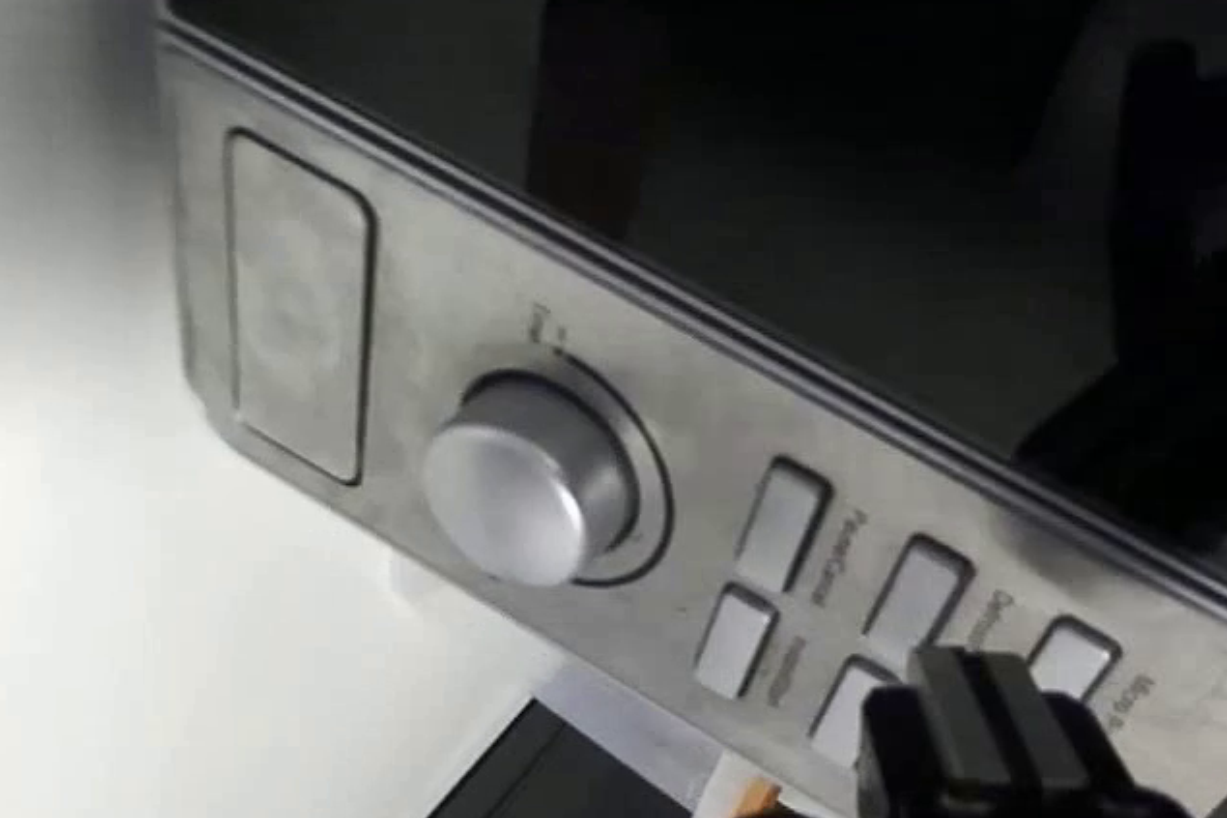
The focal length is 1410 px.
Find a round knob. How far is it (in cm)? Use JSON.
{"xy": [530, 482], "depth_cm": 20.2}
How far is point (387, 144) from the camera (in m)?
0.190
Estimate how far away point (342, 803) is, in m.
0.525
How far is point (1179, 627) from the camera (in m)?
0.177
